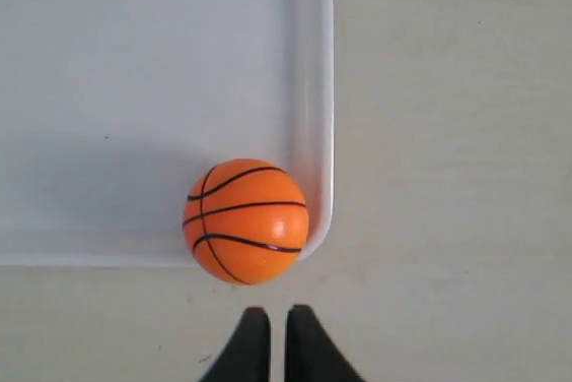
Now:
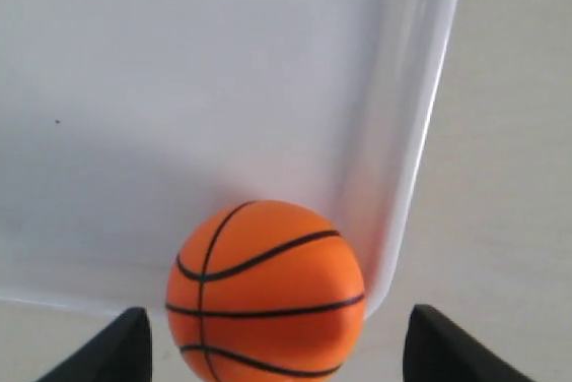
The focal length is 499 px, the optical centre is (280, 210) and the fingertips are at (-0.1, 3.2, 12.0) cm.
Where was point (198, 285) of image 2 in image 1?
[199, 201]
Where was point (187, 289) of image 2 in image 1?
[194, 206]
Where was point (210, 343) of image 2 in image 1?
[209, 231]
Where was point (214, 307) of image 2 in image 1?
[209, 209]
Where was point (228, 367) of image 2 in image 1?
[223, 246]
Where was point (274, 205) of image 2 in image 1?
[240, 159]
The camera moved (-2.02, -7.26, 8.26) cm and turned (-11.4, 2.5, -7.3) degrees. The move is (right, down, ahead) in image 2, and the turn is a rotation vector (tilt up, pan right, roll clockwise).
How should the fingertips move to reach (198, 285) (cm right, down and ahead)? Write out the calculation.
Match in image 1: (199, 201)
Lens distortion: small
With the camera's turn undone = (199, 201) rotated by (11.4, -2.5, 7.3) degrees = (182, 88)
Disparity in y = 88 - 285 = -197 px
Pixels from centre = 88 - 210 = -122 px
Depth = (focal length * move down - pixels from centre * move ahead) / disparity = (499 * (-7.26) - (-122) * 8.26) / (-197) = (-3622.74 - (-1007.72)) / (-197) = -2615.02 / (-197) = 13.3 cm
Right of the camera = (x - centre x) * depth / focal length = (198 - 280) * 13.3 / 499 = -2.2 cm
Down from the camera = (y - centre y) * depth / focal length = (285 - 210) * 13.3 / 499 = 2.0 cm
Offset = (right, down, depth) - fingertips = (-2.2, 2.0, 13.3) - (-0.1, 3.2, 12.0) = (-2.1, -1.2, 1.3) cm
Is that point where the fingertips would close? no
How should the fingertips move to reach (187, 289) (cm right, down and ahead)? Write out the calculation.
Match in image 1: (194, 206)
Lens distortion: small
With the camera's turn undone = (194, 206) rotated by (11.4, -2.5, 7.3) degrees = (177, 92)
Disparity in y = 92 - 289 = -197 px
Pixels from centre = 92 - 210 = -118 px
Depth = (focal length * move down - pixels from centre * move ahead) / disparity = (499 * (-7.26) - (-118) * 8.26) / (-197) = (-3622.74 - (-974.68)) / (-197) = -2648.06 / (-197) = 13.4 cm
Right of the camera = (x - centre x) * depth / focal length = (187 - 280) * 13.4 / 499 = -2.5 cm
Down from the camera = (y - centre y) * depth / focal length = (289 - 210) * 13.4 / 499 = 2.1 cm
Offset = (right, down, depth) - fingertips = (-2.5, 2.1, 13.4) - (-0.1, 3.2, 12.0) = (-2.4, -1.1, 1.4) cm
Is that point where the fingertips would close? no
